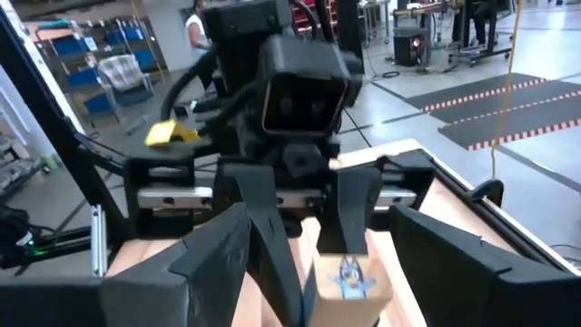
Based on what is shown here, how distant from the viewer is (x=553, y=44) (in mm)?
3774

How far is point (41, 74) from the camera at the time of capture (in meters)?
0.472

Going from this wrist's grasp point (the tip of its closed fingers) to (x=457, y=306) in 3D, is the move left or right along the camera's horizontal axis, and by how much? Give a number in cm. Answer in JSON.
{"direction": "right", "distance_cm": 2.8}

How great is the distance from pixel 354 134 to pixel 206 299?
279.9 cm

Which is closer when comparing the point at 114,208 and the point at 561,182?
the point at 114,208

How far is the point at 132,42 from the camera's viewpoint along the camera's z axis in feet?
13.436

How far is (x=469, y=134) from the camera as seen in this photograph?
7.860 feet

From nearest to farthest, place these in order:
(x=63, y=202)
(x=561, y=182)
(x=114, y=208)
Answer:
1. (x=114, y=208)
2. (x=561, y=182)
3. (x=63, y=202)

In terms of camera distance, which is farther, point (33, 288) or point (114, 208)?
point (114, 208)

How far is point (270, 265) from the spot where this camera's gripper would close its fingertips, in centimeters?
3.9

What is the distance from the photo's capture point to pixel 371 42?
16.270 ft

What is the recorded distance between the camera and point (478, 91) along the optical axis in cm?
309.6

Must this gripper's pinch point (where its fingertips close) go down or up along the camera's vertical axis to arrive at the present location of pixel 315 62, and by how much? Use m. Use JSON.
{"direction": "up", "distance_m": 0.073}

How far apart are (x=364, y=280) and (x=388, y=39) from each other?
17.928ft

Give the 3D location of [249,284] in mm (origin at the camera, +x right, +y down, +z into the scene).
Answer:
(-76, 200, 492)

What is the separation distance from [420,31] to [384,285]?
4.573 metres

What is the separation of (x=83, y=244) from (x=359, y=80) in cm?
72.4

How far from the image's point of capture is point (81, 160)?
0.548 m

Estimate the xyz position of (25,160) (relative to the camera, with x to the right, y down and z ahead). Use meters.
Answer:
(-3.155, -0.056, 3.422)

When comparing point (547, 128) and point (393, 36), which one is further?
point (393, 36)

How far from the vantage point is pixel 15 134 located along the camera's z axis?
128.86 inches

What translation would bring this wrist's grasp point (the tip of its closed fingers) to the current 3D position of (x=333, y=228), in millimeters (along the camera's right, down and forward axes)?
(11, 16, 51)

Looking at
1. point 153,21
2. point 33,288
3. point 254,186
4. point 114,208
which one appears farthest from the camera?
point 153,21

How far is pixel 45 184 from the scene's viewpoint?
3243 millimetres

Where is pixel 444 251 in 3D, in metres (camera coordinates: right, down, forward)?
(0.038, 0.022, 0.074)

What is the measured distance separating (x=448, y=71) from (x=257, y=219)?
4.455m
